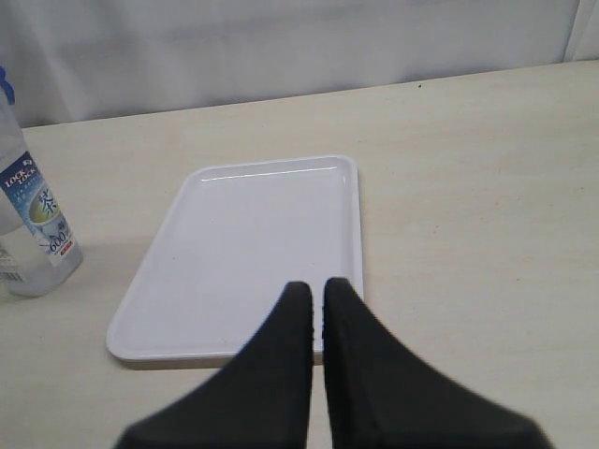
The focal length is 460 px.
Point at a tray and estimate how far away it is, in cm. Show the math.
Pixel: (253, 243)
Edges: (143, 261), (363, 258)
Size in the image = √((363 − 143)² + (261 − 258)²) = 220 px
Real size ≈ 19.7 cm
Depth = focal length × real size ÷ size in the image = 460 × 19.7 ÷ 220 = 41.2 cm
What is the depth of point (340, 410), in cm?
8.4
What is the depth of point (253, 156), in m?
0.577
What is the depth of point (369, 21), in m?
0.647
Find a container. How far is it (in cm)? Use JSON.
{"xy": [28, 224], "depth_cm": 38.1}
